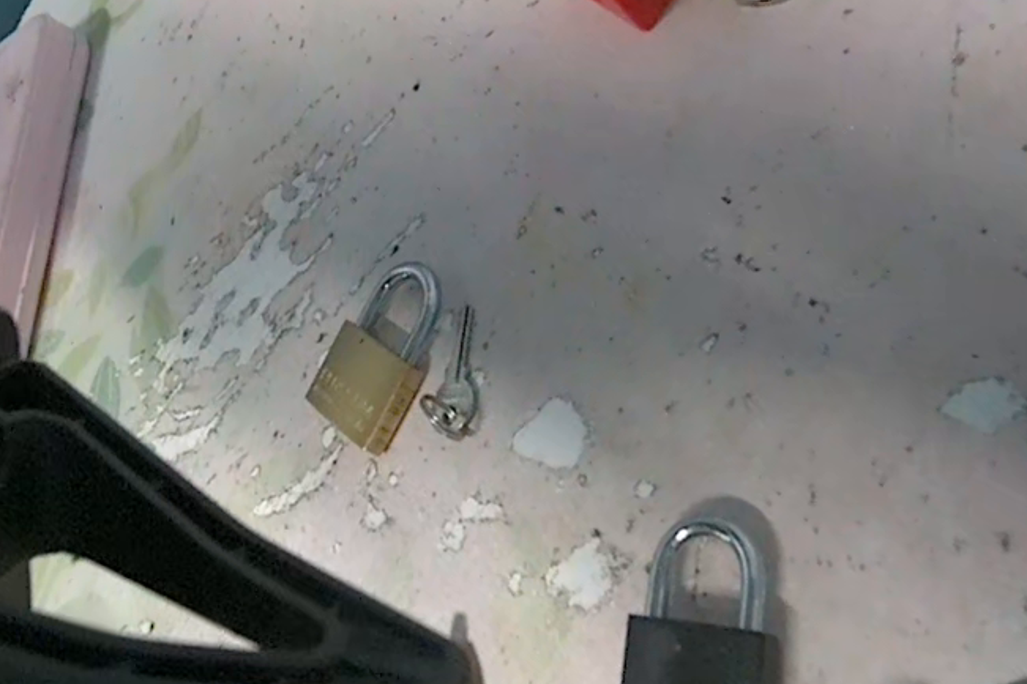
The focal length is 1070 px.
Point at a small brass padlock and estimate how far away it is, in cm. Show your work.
Location: (363, 391)
Opposite edges: (339, 432), (431, 272)
Size in pixels = sqrt((431 - 339)^2 + (432 - 272)^2) = 185 px
Real size ≈ 5.2 cm
Distance = focal length * real size / size in pixels = 1070 * 5.2 / 185 = 30.1 cm
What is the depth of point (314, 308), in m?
0.357
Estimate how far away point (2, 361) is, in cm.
14.4
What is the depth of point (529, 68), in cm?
32.6
